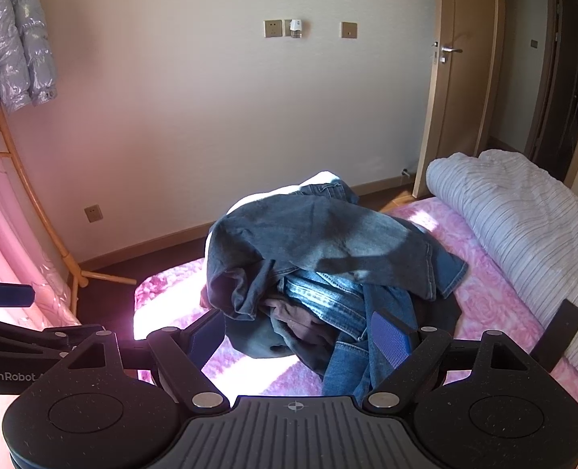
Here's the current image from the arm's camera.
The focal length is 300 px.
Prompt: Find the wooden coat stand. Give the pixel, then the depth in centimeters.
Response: x=43, y=221, 100.8 centimetres

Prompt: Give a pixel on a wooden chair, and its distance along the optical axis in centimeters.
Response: This image doesn't seem to have a wooden chair in it.

